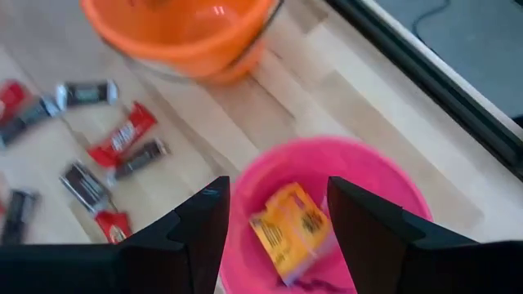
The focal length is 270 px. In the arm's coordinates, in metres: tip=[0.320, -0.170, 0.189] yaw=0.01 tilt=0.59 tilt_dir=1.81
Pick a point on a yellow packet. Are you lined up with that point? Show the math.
Yellow packet: at (291, 229)
Where the gripper would land: (295, 198)
Error right in the image ≈ -0.005 m
Error up in the image ≈ -0.031 m
Image right, in the arm's axes = (cos(yaw), sin(yaw)) = (cos(0.01), sin(0.01)) = (1.000, 0.010)
Image up, in the arm's axes = (-sin(yaw), cos(yaw)) = (-0.010, 1.000)
Move = error right × image right + error up × image up = -0.005 × (1.000, 0.010) + (-0.031) × (-0.010, 1.000) = (-0.005, -0.031) m
Goal = tip + move = (0.320, -0.170) + (-0.005, -0.031) = (0.315, -0.201) m
Distance to move = √((-0.005)² + (-0.031)²) = 0.031 m
Lined up (within 0.02 m)? 0.031 ≥ 0.02, so no
